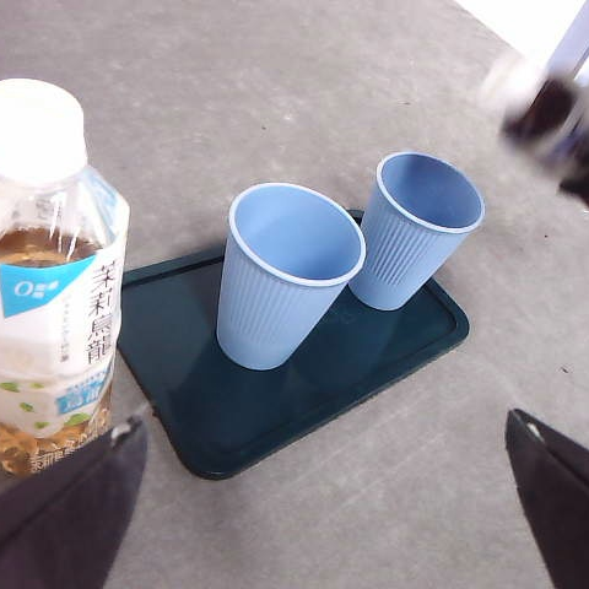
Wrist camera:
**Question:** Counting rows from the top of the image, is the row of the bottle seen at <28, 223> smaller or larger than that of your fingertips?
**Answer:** Smaller.

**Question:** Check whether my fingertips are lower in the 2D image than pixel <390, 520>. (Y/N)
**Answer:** N.

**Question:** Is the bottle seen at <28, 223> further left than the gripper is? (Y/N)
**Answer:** Y.

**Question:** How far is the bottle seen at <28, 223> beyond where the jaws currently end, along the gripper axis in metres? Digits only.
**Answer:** 0.077

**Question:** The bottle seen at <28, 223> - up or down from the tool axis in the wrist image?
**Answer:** up

